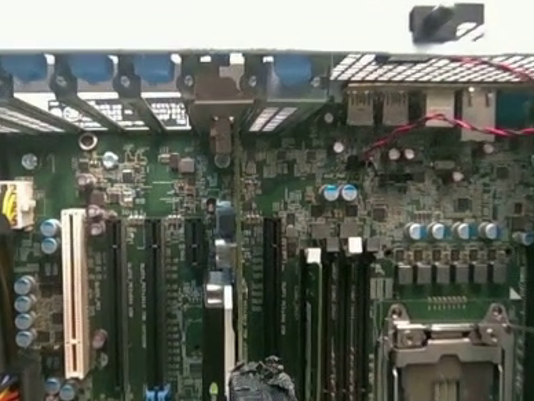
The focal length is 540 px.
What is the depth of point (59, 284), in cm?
28.3
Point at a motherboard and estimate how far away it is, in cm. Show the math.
Position in the image: (348, 247)
Edges: (16, 274), (528, 278)
Span in pixels = √((528 − 16)² + (278 − 274)²) = 512 px
Real span ≈ 27.4 cm
Distance from the camera = focal length × real span / span in pixels = 540 × 27.4 / 512 = 28.9 cm
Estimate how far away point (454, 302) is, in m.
0.292
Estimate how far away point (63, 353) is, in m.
0.283
